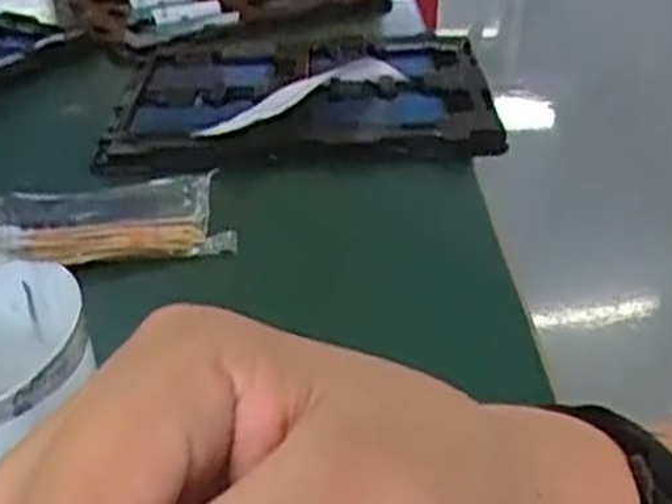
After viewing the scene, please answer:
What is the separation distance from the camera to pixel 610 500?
0.695 feet

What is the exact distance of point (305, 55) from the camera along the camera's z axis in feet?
2.332

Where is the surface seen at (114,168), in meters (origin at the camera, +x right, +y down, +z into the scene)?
(-0.141, -0.053, 0.586)

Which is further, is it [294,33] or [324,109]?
[294,33]

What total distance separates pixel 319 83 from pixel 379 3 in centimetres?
21.9

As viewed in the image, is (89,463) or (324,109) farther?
(324,109)

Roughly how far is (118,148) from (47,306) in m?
0.273

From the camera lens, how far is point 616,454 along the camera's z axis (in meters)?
0.231

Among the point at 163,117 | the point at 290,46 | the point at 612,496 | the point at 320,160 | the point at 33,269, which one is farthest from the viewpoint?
the point at 290,46

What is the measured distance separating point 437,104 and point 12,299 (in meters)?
0.379

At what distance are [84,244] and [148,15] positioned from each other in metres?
0.394

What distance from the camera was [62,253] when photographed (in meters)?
0.483

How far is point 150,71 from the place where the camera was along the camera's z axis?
0.717 m

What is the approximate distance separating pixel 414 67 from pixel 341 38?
2.93 inches

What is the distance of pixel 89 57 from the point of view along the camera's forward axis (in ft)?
2.616

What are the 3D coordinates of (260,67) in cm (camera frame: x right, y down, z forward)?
(-5.7, -14.0, 69.8)

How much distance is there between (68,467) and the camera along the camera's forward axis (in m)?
0.137

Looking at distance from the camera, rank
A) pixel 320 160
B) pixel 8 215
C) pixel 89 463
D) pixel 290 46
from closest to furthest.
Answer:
pixel 89 463 → pixel 8 215 → pixel 320 160 → pixel 290 46

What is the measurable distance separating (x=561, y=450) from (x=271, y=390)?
0.321ft

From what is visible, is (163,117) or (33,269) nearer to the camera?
(33,269)

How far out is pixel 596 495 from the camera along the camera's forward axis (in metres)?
0.212

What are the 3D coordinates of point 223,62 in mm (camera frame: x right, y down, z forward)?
(-87, -147, 712)

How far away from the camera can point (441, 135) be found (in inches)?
22.94
